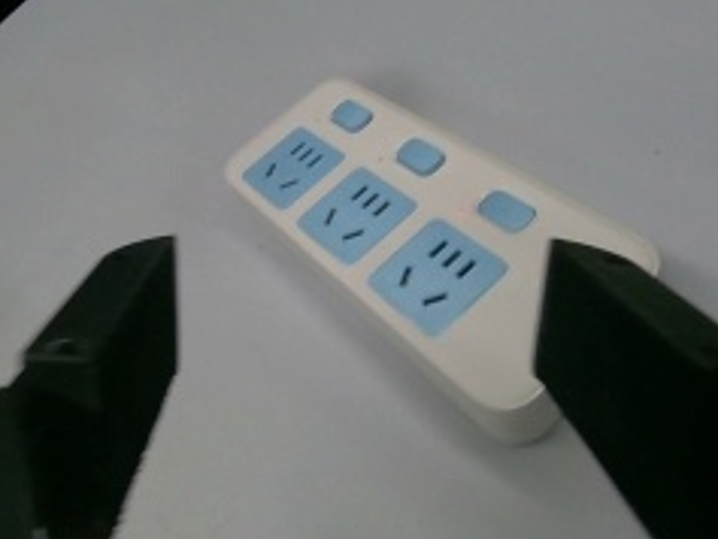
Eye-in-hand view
depth reading for point (186,370) (meters) ... 0.262
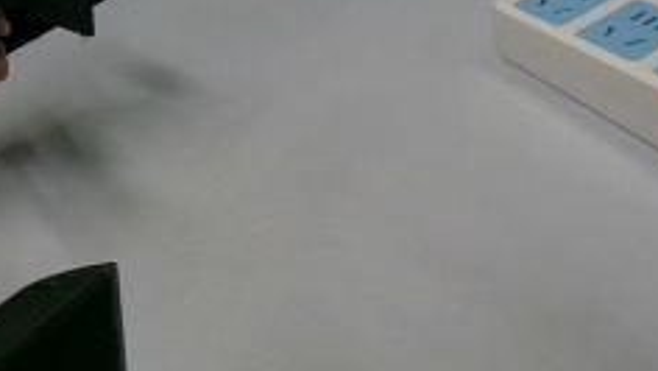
depth reading for point (397,124) (meters) ... 0.297
